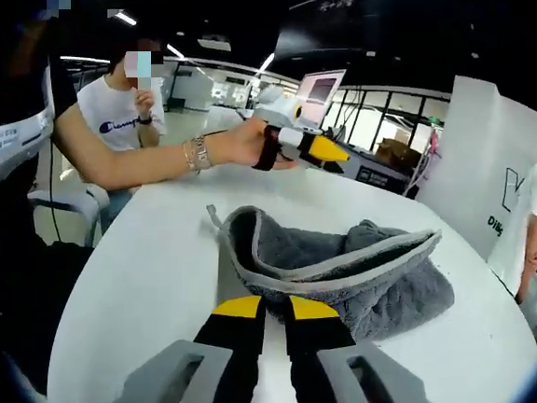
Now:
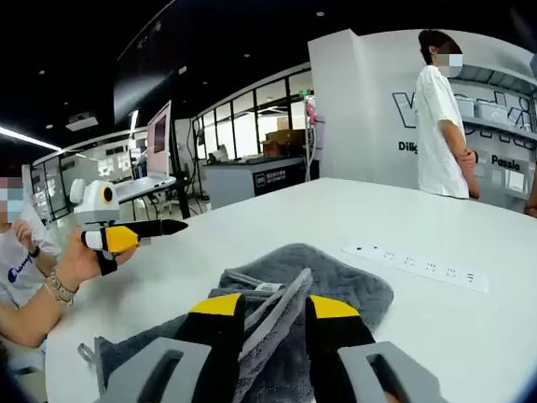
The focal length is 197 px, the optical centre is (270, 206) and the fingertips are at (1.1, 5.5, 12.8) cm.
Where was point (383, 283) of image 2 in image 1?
[452, 290]
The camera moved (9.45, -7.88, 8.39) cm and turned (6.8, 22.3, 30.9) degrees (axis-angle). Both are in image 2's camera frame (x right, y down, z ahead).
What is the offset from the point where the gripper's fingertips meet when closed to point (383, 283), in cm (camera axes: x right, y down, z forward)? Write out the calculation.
In image 1: (452, 290)
Lens distortion: too large to triangulate
Depth by eye ≈ 20.5 cm
Right of the camera ≈ 14.2 cm
Down from the camera ≈ 9.6 cm
Offset = (right, down, depth) - fingertips = (14.2, 9.6, 20.5) - (1.1, 5.5, 12.8) = (13.1, 4.1, 7.7) cm
Is that point where the fingertips would close? no
